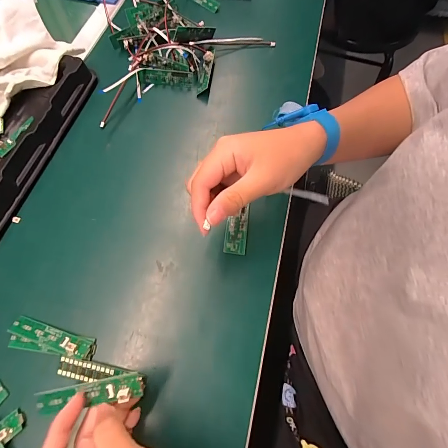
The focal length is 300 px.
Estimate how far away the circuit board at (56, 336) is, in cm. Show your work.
Opposite edges: (7, 330), (96, 345)
Real size ≈ 8.6 cm
Size in the image = √((96 − 7)² + (345 − 330)²) = 90 px
Depth = focal length × real size / size in the image = 300 × 8.6 / 90 = 28.7 cm
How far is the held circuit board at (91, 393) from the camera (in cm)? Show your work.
Opposite edges: (36, 407), (145, 383)
Real size ≈ 8.4 cm
Size in the image = √((145 − 36)² + (407 − 383)²) = 112 px
Depth = focal length × real size / size in the image = 300 × 8.4 / 112 = 22.5 cm
